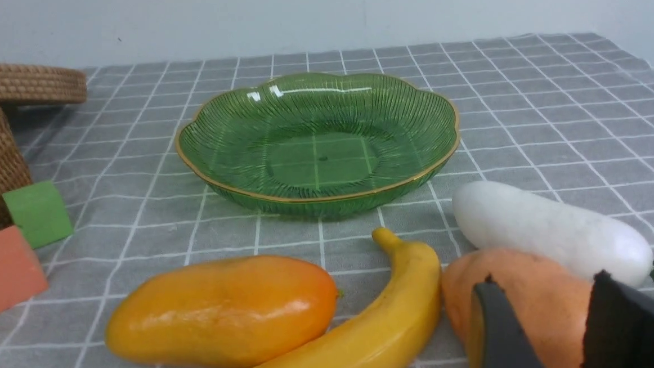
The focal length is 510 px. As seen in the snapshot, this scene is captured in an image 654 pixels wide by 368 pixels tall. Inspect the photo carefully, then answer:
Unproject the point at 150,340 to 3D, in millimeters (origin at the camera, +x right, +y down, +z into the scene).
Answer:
(-89, 79, 260)

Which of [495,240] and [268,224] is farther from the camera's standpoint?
[268,224]

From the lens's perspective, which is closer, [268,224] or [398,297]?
[398,297]

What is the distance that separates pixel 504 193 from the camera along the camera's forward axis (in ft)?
1.088

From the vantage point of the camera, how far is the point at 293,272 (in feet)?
0.901

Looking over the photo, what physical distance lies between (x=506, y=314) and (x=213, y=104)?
45.7cm

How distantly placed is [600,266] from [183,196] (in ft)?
1.060

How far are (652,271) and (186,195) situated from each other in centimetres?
34.8

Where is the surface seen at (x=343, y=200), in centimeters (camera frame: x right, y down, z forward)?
(1.2, 1.1, 36.1)

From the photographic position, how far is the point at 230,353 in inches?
10.01

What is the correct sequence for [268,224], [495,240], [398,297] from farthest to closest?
[268,224], [495,240], [398,297]

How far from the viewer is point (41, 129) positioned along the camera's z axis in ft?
1.904

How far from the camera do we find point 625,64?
2.093ft

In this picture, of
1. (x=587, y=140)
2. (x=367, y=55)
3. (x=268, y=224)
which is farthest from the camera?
(x=367, y=55)

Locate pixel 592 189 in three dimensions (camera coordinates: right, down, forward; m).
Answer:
(0.218, 0.005, 0.412)

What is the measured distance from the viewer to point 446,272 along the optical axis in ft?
0.935

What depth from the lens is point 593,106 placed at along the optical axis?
54.5 centimetres

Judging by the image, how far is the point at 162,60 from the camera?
0.757 meters

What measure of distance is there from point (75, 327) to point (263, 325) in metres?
0.143

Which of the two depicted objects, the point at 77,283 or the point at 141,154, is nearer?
the point at 77,283

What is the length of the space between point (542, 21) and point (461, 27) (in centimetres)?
11.8

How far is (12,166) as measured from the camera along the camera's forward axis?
419 millimetres

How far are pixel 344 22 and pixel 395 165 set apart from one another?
345mm
